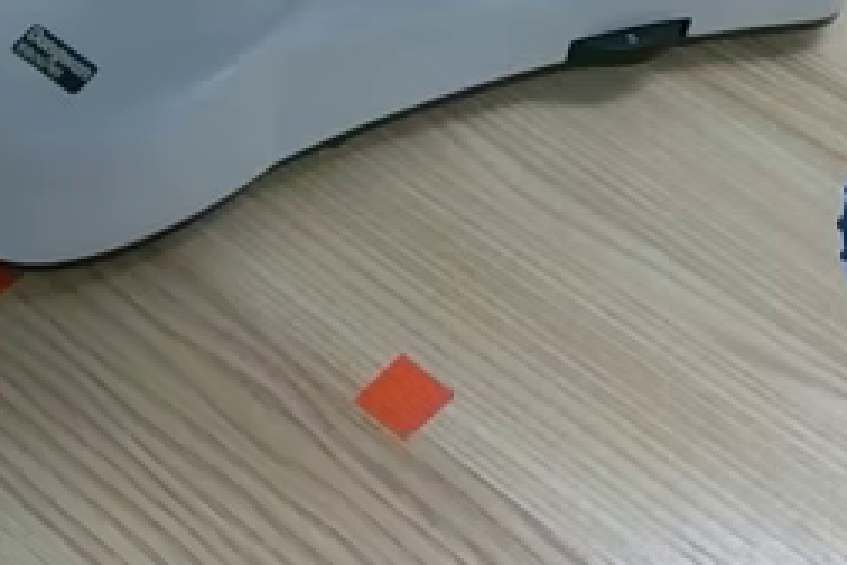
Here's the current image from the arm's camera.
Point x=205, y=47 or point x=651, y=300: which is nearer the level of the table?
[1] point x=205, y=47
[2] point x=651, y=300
[2]
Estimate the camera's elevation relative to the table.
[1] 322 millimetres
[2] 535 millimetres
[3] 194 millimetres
[1]
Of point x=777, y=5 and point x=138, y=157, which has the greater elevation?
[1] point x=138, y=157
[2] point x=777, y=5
[1]
